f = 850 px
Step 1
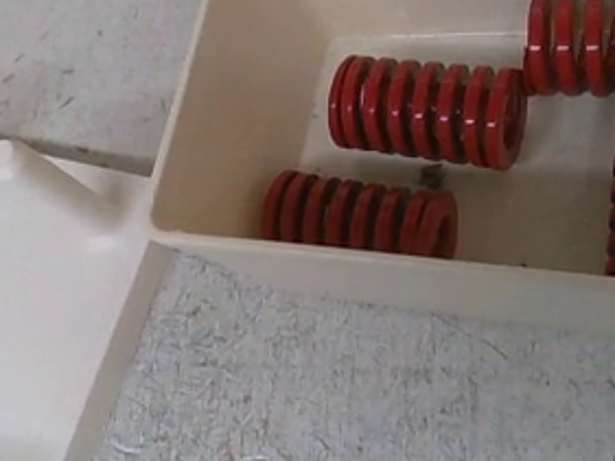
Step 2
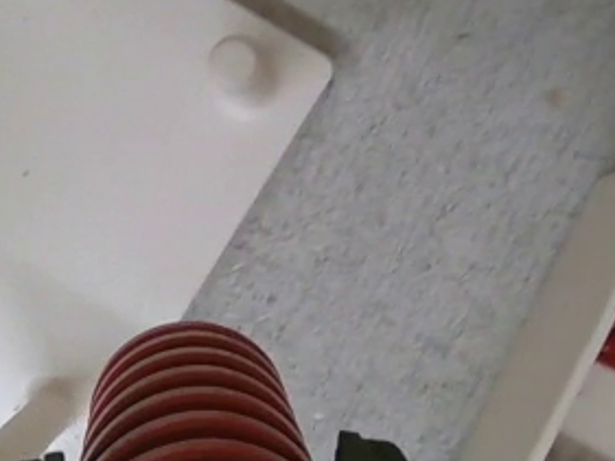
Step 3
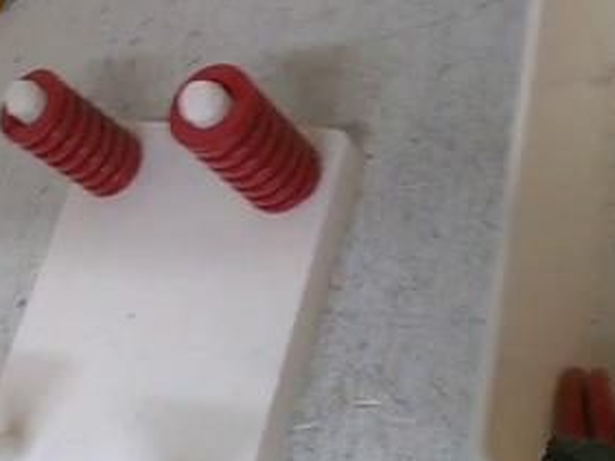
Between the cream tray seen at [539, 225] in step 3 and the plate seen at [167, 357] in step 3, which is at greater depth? plate
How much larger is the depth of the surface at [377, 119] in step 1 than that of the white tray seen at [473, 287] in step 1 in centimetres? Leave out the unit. 5.3
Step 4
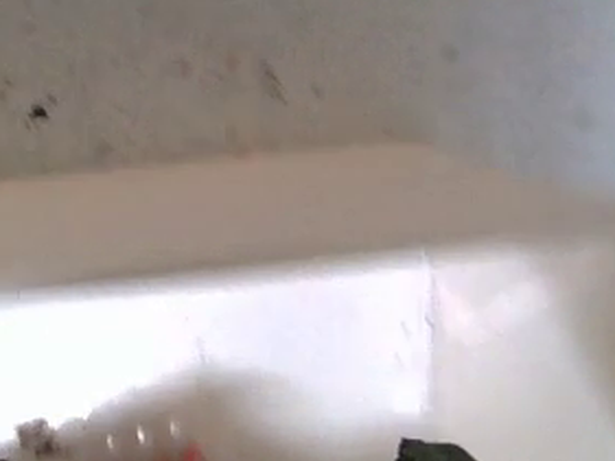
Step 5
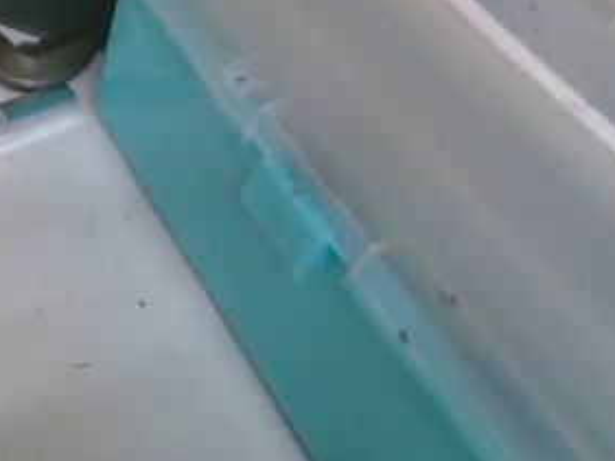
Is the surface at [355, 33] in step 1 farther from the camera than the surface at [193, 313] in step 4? Yes.
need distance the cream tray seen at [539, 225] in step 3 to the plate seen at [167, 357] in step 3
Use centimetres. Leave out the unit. 13.8
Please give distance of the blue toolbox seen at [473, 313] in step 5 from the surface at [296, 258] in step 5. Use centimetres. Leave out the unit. 6.0
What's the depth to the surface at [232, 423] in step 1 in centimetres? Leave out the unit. 26.9
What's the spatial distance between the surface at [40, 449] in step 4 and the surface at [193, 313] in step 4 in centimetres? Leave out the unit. 4.3
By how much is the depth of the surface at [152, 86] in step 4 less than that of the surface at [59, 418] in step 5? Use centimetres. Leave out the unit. 8.7
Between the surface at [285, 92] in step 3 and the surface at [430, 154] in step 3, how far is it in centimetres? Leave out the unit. 6.7
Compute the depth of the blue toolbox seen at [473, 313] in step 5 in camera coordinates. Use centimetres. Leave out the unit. 20.9
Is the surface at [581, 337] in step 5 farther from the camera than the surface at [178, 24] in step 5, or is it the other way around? surface at [178, 24] in step 5
